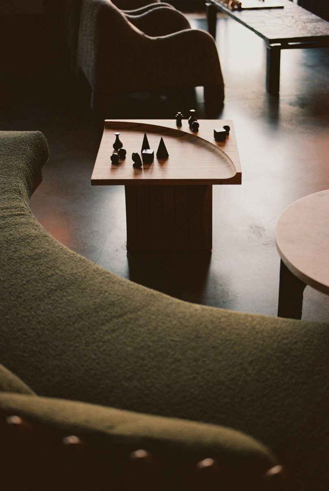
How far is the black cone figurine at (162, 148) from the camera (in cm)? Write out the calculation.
Edge pixels: (160, 137), (168, 158)
Actual size ≈ 11.5 cm
Size in the image = √((168 − 160)² + (158 − 137)²) = 22 px
Focal length ≈ 520 px
Distance = focal length × actual size ÷ size in the image = 520 × 11.5 ÷ 22 = 271.8 cm
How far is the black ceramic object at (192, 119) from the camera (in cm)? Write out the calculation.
Edge pixels: (193, 109), (190, 126)
Actual size ≈ 10.4 cm
Size in the image = √((193 − 190)² + (126 − 109)²) = 17 px
Distance = focal length × actual size ÷ size in the image = 520 × 10.4 ÷ 17 = 318.1 cm
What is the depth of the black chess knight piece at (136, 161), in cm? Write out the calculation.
Edge pixels: (135, 152), (138, 168)
Actual size ≈ 8.4 cm
Size in the image = √((138 − 135)² + (168 − 152)²) = 16 px
Distance = focal length × actual size ÷ size in the image = 520 × 8.4 ÷ 16 = 273.0 cm
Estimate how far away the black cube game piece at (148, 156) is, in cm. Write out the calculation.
Edge pixels: (147, 148), (147, 164)
Actual size ≈ 8.0 cm
Size in the image = 164 − 148 = 16 px
Distance = focal length × actual size ÷ size in the image = 520 × 8.0 ÷ 16 = 260.0 cm
